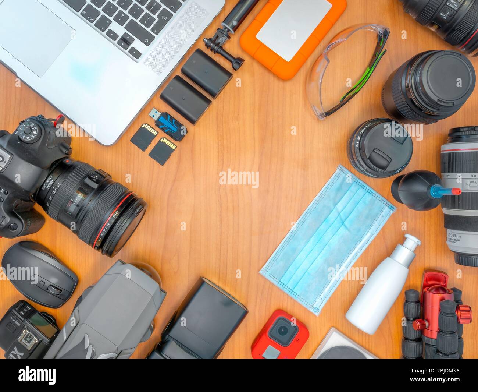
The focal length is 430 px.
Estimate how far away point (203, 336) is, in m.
0.531
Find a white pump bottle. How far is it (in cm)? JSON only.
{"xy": [382, 288], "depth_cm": 54.6}
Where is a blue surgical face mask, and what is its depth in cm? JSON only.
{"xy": [327, 240], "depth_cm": 56.3}
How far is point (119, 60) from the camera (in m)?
0.535
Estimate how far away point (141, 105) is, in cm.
54.0
